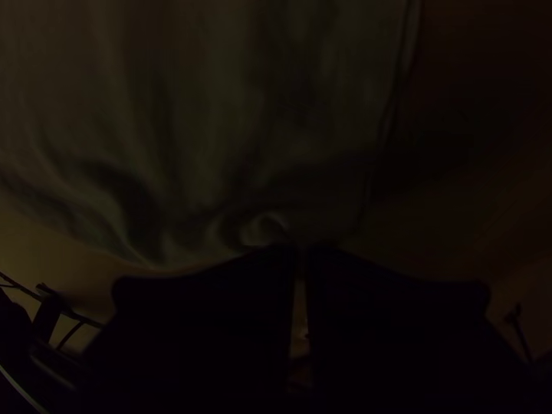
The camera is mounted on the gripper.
I want to know how far the point at column 327, row 151 is from the camera. Use m.
0.089
How far do you reckon the point at column 121, row 196 is from the point at column 492, row 77 in m?
0.182
From this vantage point, how far off is the point at column 492, row 77 in m?
0.082
Estimate how far from the lens the point at column 401, row 122 is. Use m.
0.100
